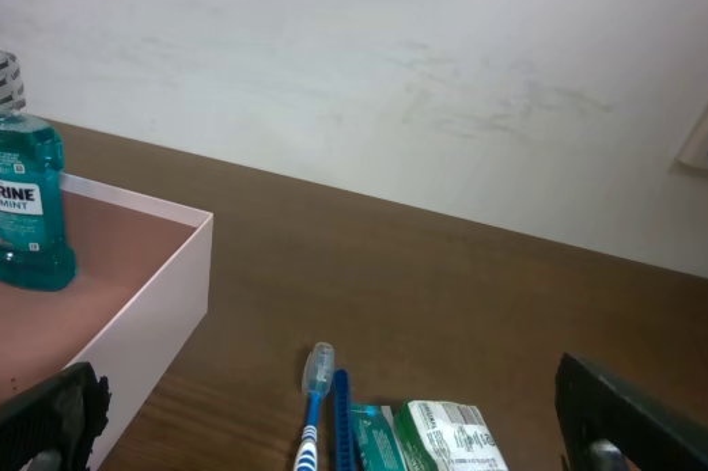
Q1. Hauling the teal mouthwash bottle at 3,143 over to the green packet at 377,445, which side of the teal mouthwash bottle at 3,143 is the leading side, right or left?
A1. Right

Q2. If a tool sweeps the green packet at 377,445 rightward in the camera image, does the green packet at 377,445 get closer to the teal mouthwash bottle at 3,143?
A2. No

